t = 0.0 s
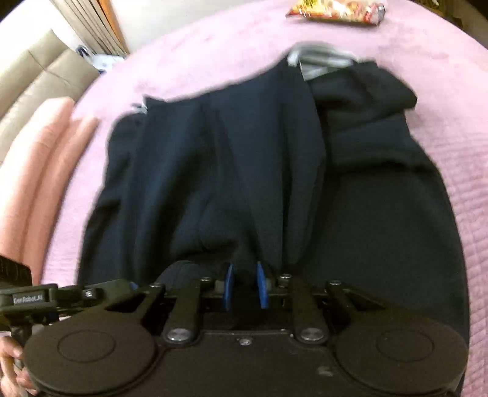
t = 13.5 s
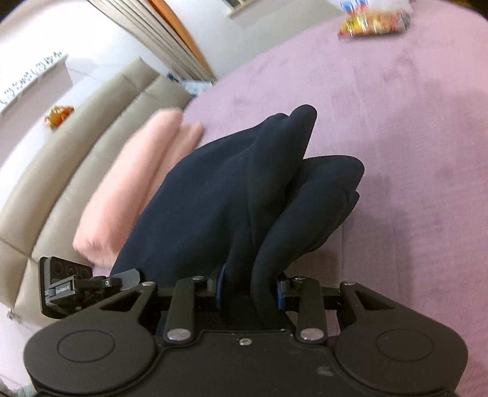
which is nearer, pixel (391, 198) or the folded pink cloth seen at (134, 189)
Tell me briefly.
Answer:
Pixel (391, 198) is closer to the camera.
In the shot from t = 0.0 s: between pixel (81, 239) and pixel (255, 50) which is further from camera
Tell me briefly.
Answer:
Pixel (255, 50) sits farther back.
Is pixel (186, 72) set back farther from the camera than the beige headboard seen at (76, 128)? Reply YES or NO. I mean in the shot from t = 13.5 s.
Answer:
YES
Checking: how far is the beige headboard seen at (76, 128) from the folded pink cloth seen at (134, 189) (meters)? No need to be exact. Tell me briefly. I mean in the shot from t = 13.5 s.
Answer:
0.85 metres
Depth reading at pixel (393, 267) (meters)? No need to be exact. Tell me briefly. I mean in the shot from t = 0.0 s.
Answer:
About 0.18 metres.
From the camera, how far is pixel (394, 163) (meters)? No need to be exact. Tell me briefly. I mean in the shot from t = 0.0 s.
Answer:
The depth is 0.21 metres.
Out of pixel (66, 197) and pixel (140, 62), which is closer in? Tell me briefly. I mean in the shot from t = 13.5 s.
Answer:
Pixel (66, 197) is nearer.
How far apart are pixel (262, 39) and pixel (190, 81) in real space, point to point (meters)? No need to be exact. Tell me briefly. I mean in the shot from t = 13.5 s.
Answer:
Approximately 0.82 metres.
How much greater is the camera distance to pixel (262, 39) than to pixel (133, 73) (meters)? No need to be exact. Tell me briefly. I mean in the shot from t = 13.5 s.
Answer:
Just about 0.24 metres.
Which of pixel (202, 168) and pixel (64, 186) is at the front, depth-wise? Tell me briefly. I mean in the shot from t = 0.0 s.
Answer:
It looks like pixel (202, 168) is nearer.
